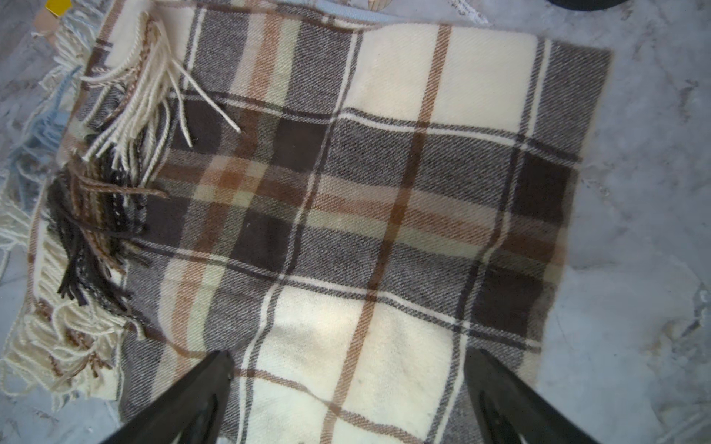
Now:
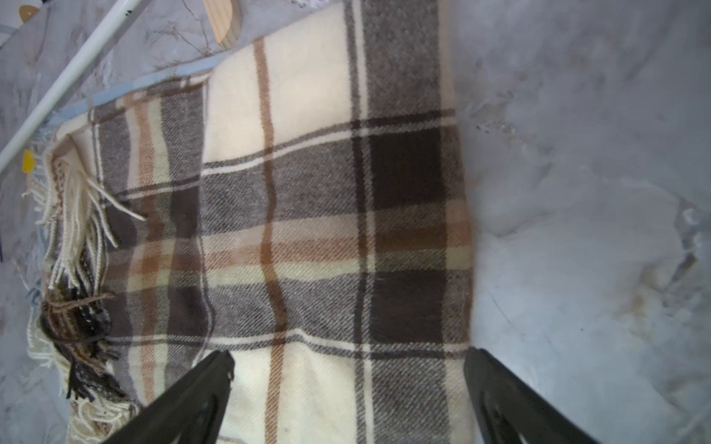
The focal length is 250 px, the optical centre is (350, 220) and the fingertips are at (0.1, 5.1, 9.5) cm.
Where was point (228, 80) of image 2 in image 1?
[400, 43]
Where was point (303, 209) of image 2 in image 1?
[449, 188]
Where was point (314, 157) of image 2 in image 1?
[473, 148]
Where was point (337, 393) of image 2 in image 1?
[431, 357]
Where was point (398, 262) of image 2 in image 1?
[508, 262]
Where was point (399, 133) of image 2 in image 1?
[545, 159]
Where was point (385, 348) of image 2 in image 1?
[482, 329]
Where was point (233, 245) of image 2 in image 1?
[348, 195]
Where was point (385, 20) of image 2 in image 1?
[566, 69]
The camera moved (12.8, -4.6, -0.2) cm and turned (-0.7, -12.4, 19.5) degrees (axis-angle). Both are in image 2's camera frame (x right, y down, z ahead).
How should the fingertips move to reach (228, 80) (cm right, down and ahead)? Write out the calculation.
In image 1: (400, 43)
Lens distortion: small
Without the rotation = (400, 43) rotated by (0.7, 12.4, -19.5) degrees = (391, 15)
Parallax in x = 391 − 228 = 163 px
Pixels from centre = 391 − 350 = 41 px
Depth = (focal length × move right − pixels from centre × move ahead) / parallax = (250 × 12.8 − 41 × (-0.2)) / 163 = (3200 − (-8.2)) / 163 = 3208.2 / 163 = 19.7 cm
Right of the camera ≈ -9.6 cm
Down from the camera ≈ -10.3 cm
From the fingertips = (right, down, depth) − fingertips = (-9.6, -10.3, 19.7) − (0.1, 5.1, 9.5) = (-9.7, -15.4, 10.2) cm
Between the fingers? no
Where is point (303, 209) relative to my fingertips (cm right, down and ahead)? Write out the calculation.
In image 1: (449, 188)
Lens distortion: small
Without the rotation = (449, 188) rotated by (0.7, 12.4, -19.5) degrees = (498, 136)
Parallax in x = 498 − 303 = 195 px
Pixels from centre = 498 − 350 = 148 px
Depth = (focal length × move right − pixels from centre × move ahead) / parallax = (250 × 12.8 − 148 × (-0.2)) / 195 = (3200 − (-29.6)) / 195 = 3229.6 / 195 = 16.6 cm
Right of the camera = (x − centre x) × depth / focal length = (303 − 350) × 16.6 / 250 = -3.1 cm
Down from the camera = (y − centre y) × depth / focal length = (209 − 220) × 16.6 / 250 = -0.7 cm
From the fingertips = (right, down, depth) − fingertips = (-3.1, -0.7, 16.6) − (0.1, 5.1, 9.5) = (-3.2, -5.8, 7.1) cm
Between the fingers? no
